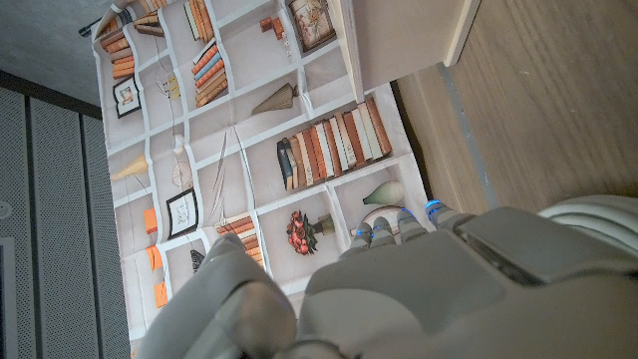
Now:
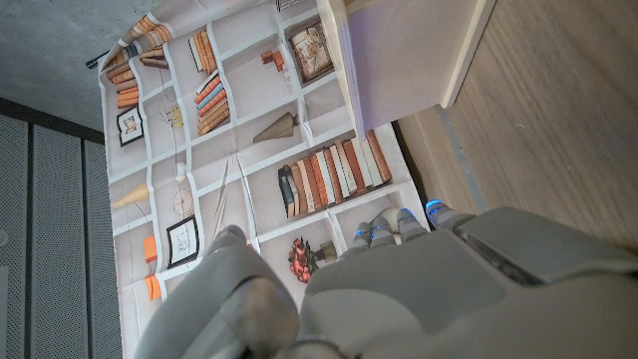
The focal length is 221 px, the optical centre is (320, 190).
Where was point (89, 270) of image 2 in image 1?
[93, 244]
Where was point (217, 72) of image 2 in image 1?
[215, 40]
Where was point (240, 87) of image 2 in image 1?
[238, 56]
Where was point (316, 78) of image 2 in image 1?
[317, 47]
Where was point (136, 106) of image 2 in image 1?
[132, 76]
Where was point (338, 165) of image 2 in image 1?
[338, 137]
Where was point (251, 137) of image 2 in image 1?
[250, 108]
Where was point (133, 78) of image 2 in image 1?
[127, 46]
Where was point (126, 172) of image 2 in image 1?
[124, 144]
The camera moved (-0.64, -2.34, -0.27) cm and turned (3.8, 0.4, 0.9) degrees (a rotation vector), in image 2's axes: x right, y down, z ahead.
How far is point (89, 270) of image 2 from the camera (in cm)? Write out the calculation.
In image 1: (93, 244)
Lens distortion: small, but non-square pixels can throw off triangulation
Depth by eye ≈ 109.3 cm
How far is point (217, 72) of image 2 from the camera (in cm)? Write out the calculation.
In image 1: (215, 40)
Lens distortion: small, but non-square pixels can throw off triangulation
Depth by eye ≈ 65.2 cm
